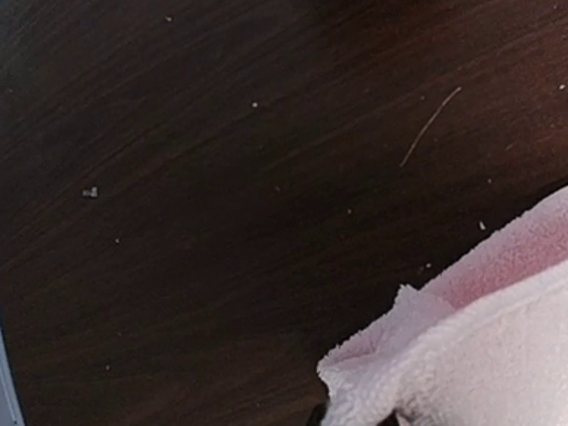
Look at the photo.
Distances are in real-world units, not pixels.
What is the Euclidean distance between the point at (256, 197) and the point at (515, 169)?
approximately 14.6 cm
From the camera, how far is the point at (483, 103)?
approximately 24.6 cm
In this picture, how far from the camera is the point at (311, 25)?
approximately 29.3 cm
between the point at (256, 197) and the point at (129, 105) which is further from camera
the point at (129, 105)
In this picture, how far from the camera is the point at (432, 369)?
approximately 9.8 cm
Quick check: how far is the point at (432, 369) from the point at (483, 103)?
approximately 19.0 cm
